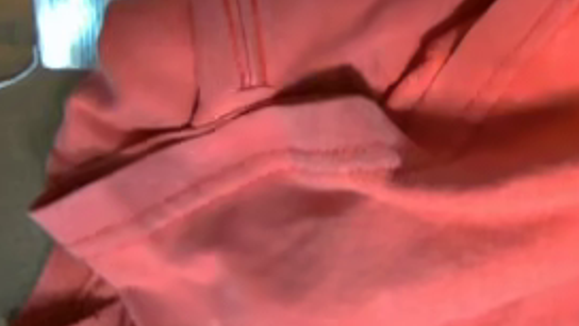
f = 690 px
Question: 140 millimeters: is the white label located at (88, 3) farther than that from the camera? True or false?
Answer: true

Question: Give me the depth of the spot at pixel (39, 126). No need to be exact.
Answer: Around 204 millimeters.

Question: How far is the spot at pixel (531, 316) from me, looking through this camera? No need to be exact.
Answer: About 213 millimeters.

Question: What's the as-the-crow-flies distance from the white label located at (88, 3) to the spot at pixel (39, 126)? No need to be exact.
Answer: Somewhere around 37 millimeters.

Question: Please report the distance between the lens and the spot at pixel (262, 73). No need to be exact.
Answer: Approximately 193 millimeters.

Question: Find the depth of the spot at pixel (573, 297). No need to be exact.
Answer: The spot at pixel (573, 297) sits about 212 millimeters away.

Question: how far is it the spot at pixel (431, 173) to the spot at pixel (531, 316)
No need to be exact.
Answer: I get 61 millimeters.

